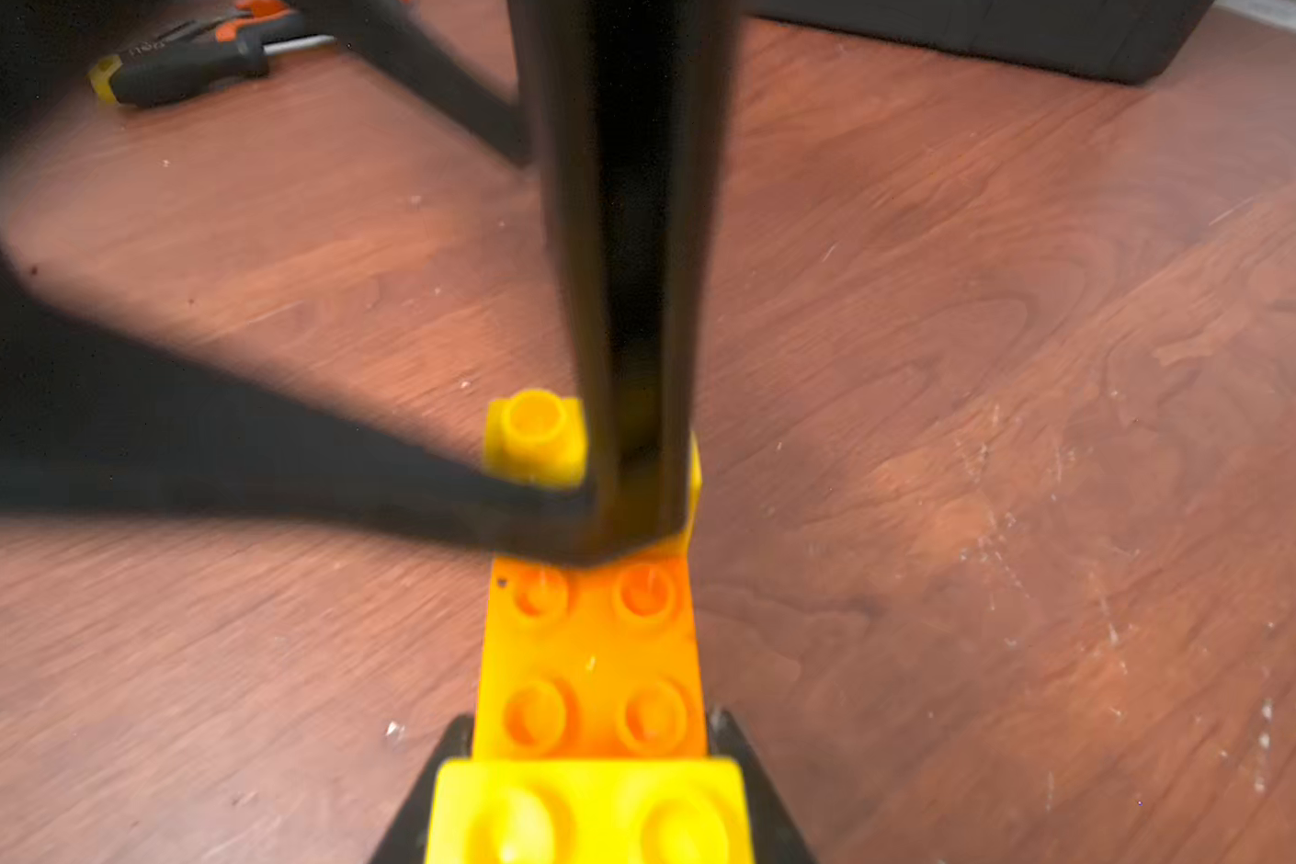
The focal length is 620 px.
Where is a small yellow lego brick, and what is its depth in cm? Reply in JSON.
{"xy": [582, 858], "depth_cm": 6.1}
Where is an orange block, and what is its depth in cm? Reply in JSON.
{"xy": [587, 655], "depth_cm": 8.4}
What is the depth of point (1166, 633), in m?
0.15
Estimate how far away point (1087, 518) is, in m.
0.17
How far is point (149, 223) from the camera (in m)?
0.26
